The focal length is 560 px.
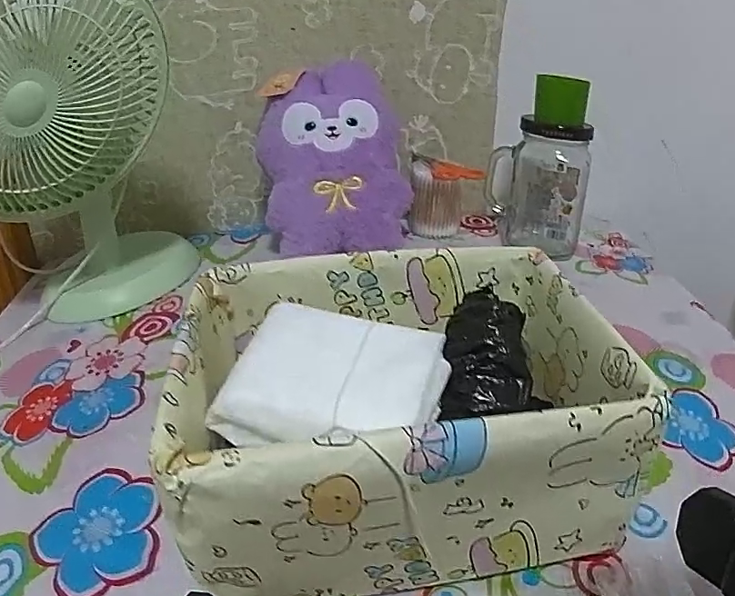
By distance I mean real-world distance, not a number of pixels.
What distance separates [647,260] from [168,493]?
54.7cm

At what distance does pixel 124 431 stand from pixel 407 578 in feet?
0.710

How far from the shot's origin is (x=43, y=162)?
368 millimetres

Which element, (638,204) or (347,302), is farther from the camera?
(638,204)

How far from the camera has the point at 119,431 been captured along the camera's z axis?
33.2 centimetres

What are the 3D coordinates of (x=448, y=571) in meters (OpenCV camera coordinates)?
(0.033, 0.113, 0.211)

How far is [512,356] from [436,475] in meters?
0.104

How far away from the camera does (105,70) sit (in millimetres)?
357

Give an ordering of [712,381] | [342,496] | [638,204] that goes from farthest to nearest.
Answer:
1. [638,204]
2. [712,381]
3. [342,496]

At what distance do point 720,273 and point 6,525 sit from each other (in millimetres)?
893

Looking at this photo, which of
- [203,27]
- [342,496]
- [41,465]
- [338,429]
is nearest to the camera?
[342,496]

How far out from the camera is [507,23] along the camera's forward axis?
22.19 inches

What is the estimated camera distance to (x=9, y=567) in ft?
0.771

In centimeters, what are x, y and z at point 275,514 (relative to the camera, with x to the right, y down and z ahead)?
(-3.2, 6.9, 17.2)

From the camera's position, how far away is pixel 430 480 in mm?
177

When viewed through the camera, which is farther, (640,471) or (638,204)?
(638,204)

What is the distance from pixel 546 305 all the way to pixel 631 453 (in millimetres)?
115

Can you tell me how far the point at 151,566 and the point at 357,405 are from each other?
0.458 feet

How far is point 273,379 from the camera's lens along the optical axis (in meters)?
0.220

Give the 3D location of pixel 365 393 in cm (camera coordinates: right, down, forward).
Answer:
(-0.1, 3.6, 21.1)

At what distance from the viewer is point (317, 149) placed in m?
0.508

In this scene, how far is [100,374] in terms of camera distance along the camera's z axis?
0.391m

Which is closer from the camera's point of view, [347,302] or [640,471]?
[640,471]
